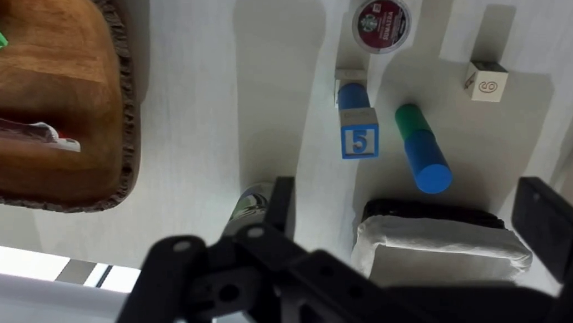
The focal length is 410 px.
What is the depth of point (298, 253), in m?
0.106
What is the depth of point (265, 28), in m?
0.386
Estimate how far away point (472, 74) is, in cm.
39.3
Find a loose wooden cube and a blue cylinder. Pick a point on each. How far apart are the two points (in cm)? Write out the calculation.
Loose wooden cube: at (487, 83), depth ~ 38.4 cm
Blue cylinder: at (353, 96), depth ~ 35.8 cm
Gap across the image ~ 12.9 cm
Depth gap = 38.4 - 35.8 = 2.6 cm
Straight-line distance = sqrt(gap across the image**2 + depth gap**2) = sqrt(12.9**2 + 2.6**2) = 13.2 cm
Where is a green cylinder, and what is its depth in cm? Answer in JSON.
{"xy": [412, 119], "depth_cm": 39.7}
